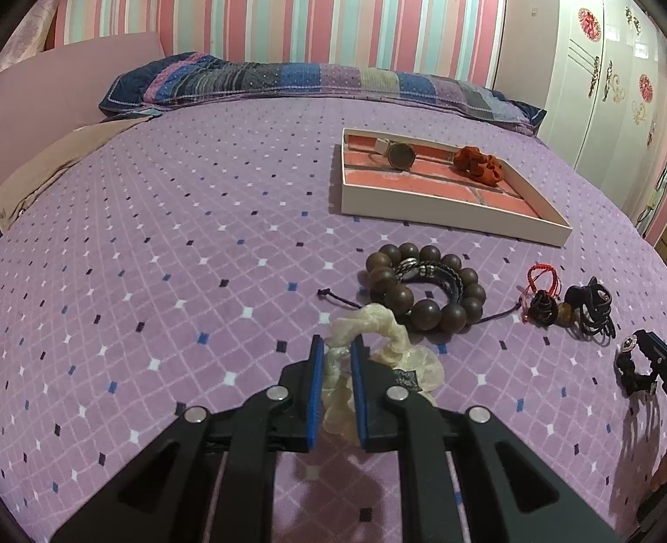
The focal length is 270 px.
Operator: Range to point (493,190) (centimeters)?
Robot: 38.1
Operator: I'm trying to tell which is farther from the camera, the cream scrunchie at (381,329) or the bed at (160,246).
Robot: bed
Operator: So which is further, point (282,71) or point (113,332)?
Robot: point (282,71)
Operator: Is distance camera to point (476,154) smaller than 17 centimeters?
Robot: no
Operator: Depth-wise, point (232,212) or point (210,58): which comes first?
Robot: point (232,212)
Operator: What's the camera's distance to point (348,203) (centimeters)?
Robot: 26.9
